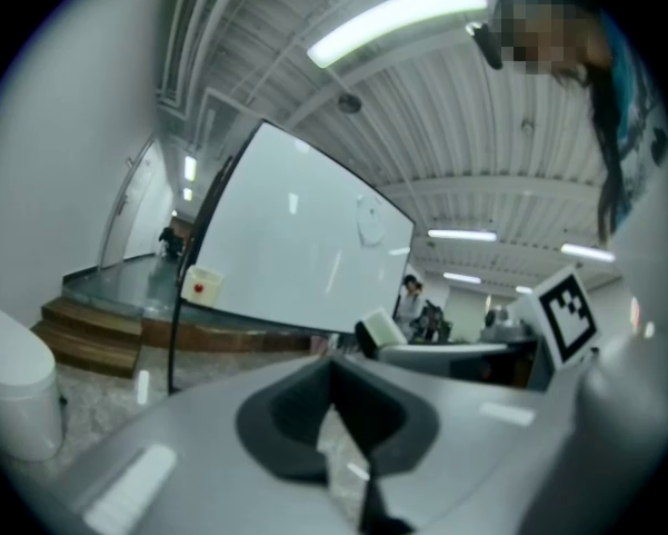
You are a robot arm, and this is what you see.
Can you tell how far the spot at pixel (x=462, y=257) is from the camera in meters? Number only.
4.05

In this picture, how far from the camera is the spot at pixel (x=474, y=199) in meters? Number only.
2.05

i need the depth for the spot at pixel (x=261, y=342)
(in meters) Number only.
1.84

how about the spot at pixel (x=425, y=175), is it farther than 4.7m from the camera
No.

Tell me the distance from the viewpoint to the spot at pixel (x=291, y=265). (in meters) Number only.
0.75

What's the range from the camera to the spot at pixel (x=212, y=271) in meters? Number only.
0.57

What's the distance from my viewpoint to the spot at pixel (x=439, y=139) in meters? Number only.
1.45

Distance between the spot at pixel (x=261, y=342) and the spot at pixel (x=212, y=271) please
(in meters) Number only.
1.60

